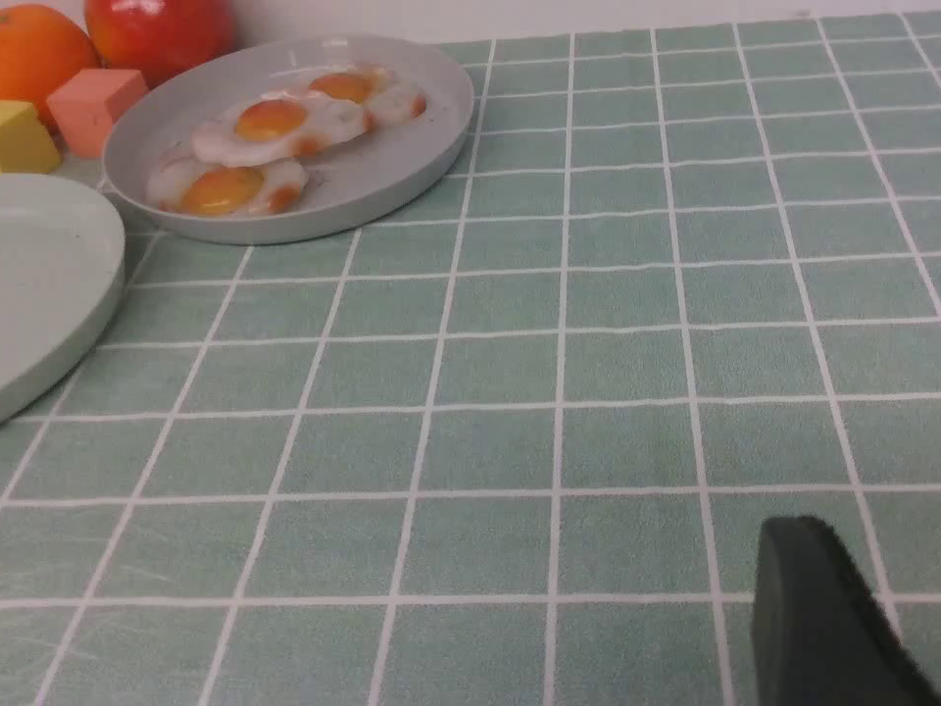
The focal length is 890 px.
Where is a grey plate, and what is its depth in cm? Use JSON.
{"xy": [377, 170], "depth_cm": 45.6}
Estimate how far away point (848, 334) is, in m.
0.336
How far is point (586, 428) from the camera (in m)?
0.316
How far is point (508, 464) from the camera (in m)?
0.308
